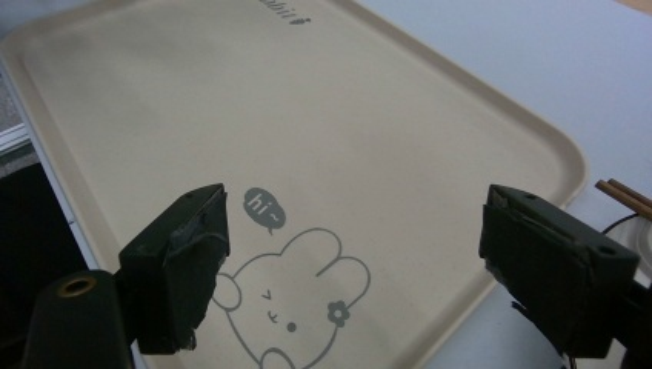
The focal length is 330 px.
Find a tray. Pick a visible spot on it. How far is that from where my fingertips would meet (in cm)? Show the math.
Where the fingertips would meet: pixel (351, 210), depth ≈ 11.2 cm
Tray: pixel (232, 100), depth ≈ 24.9 cm
Forward = object depth - fingertip depth = 24.9 - 11.2 = 13.7 cm
Right of the fingertips ≈ -7.7 cm
Down from the fingertips ≈ -7.2 cm
Total distance = sqrt(forward^2 + right^2 + down^2) = sqrt(13.7^2 + (-7.7)^2 + (-7.2)^2) = 17.3 cm
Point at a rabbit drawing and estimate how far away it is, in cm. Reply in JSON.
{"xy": [297, 315], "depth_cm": 16.7}
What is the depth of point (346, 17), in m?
0.301
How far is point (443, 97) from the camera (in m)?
0.249
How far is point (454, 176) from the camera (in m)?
0.212
